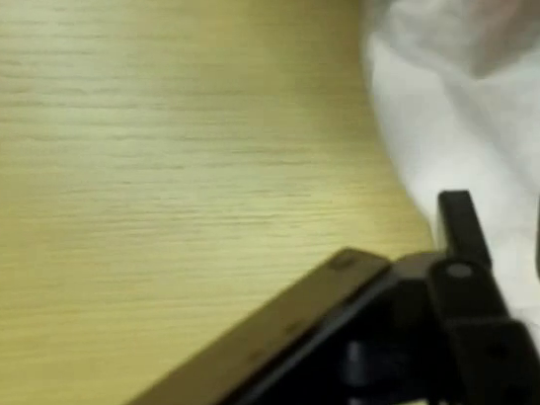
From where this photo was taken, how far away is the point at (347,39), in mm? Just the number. 275
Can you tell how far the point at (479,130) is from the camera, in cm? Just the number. 21.8
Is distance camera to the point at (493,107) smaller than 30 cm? yes
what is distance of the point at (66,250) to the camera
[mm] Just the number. 330
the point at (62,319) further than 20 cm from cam yes
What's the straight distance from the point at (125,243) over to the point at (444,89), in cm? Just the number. 16.9
